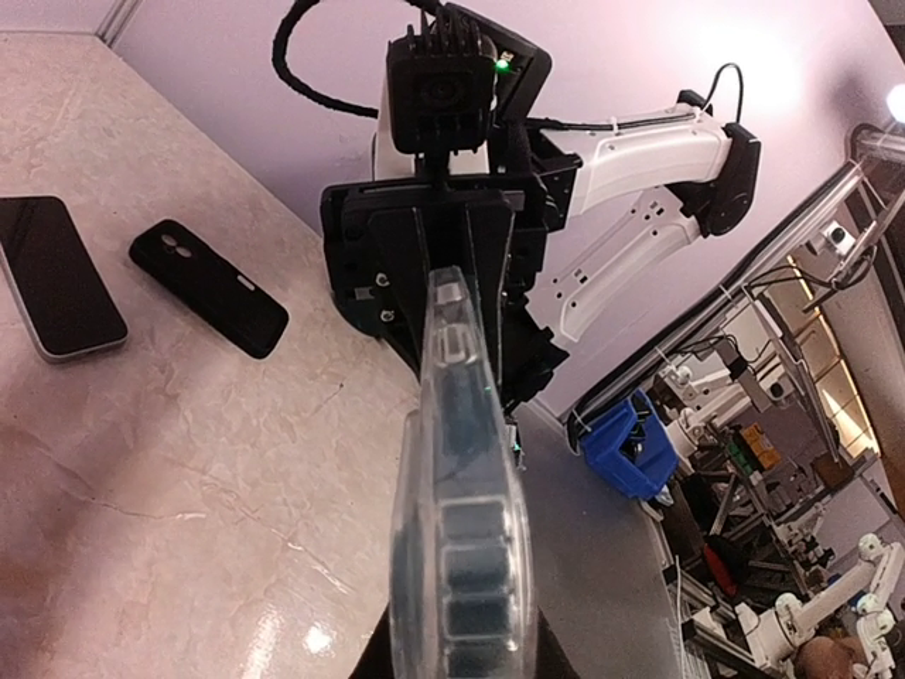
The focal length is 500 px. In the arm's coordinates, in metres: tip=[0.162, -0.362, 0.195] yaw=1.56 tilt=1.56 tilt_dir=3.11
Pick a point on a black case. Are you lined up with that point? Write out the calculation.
Black case: pixel (209, 287)
Spot straight below the gripper: below the picture
Gap right in the picture ≈ -0.118 m
Gap up in the picture ≈ 0.303 m
Picture right, in the arm's axes = (cos(yaw), sin(yaw)) = (cos(1.56), sin(1.56)) = (0.011, 1.000)
Picture up, in the arm's axes = (-sin(yaw), cos(yaw)) = (-1.000, 0.011)
Move = gap right × picture right + gap up × picture up = -0.118 × (0.011, 1.000) + 0.303 × (-1.000, 0.011) = (-0.304, -0.115) m
Target = tip + move = (0.162, -0.362) + (-0.304, -0.115) = (-0.142, -0.477) m
Distance to move = √((-0.304)² + (-0.115)²) = 0.325 m
Lined up (within 0.02 m)? 0.325 ≥ 0.02, so no
